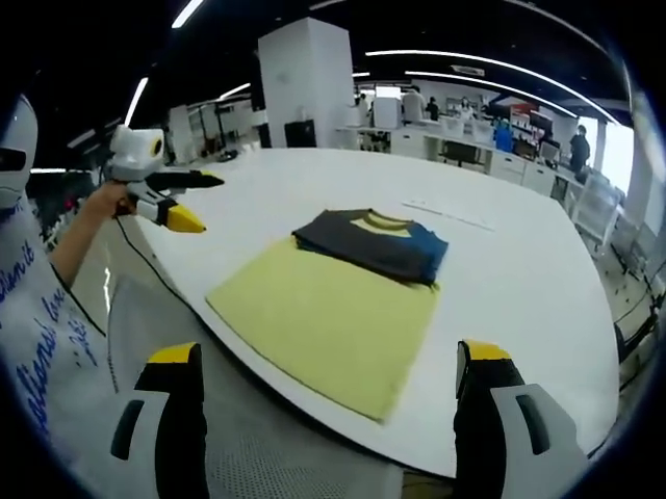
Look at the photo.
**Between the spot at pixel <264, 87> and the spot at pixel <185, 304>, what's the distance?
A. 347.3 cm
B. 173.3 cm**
A. 347.3 cm

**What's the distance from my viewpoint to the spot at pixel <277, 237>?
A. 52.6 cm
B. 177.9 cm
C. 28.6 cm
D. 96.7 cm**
A. 52.6 cm

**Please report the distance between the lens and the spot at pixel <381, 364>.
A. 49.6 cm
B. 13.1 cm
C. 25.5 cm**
C. 25.5 cm

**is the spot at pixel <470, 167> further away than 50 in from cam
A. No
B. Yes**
B. Yes

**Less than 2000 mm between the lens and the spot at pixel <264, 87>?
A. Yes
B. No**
B. No

